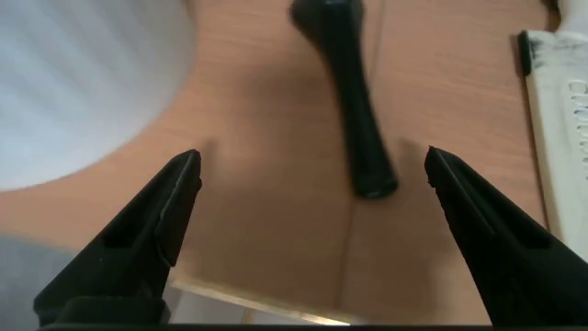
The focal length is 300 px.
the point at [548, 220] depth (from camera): 5.6 in
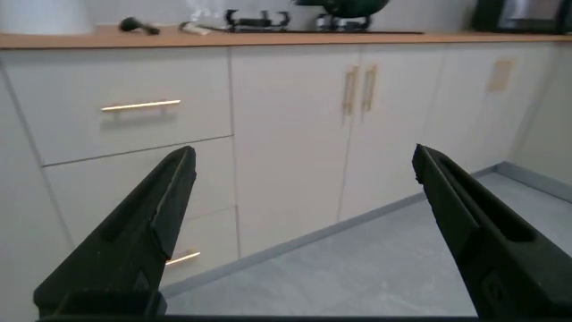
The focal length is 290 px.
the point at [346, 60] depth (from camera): 31.9 in
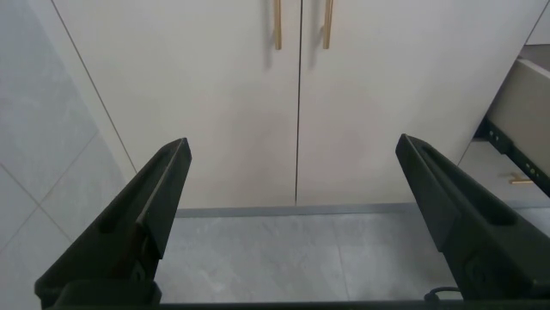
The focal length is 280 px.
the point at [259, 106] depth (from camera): 22.1 in
